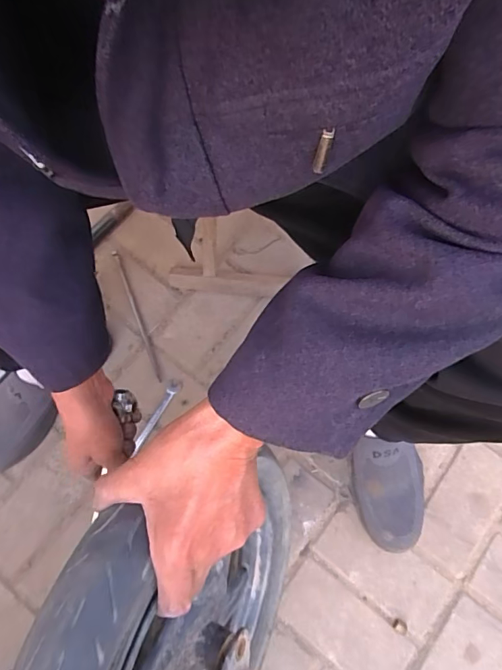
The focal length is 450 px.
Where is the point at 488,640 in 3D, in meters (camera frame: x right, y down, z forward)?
(0.337, 0.432, 0.635)

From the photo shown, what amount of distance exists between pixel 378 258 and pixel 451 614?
25.00 inches

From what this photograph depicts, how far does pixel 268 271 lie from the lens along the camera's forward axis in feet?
2.698

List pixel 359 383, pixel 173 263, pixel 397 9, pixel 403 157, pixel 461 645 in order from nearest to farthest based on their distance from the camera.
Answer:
pixel 397 9 < pixel 359 383 < pixel 403 157 < pixel 461 645 < pixel 173 263

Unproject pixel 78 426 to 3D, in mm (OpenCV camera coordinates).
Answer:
(-169, 90, 441)

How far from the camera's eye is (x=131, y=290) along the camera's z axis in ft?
2.698

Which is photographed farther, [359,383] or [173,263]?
[173,263]

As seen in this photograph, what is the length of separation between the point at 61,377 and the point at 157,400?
33.6 cm

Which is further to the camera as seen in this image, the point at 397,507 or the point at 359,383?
the point at 397,507

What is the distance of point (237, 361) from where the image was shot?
277 mm

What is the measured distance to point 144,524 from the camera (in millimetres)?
297

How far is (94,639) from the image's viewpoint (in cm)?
26.1

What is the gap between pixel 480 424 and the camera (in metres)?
0.368

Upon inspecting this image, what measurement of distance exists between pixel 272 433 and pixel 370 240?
126 millimetres

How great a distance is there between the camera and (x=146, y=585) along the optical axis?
283 mm

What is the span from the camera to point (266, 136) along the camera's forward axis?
205mm

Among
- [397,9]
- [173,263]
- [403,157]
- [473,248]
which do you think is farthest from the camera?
[173,263]

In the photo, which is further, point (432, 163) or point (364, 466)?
point (364, 466)

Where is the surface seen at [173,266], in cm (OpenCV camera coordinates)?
(-14.2, -12.5, 81.7)

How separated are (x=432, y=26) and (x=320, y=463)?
0.645m

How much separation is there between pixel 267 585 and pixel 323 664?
215 mm

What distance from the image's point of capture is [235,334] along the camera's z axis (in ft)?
2.615

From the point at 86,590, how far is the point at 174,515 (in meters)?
0.067
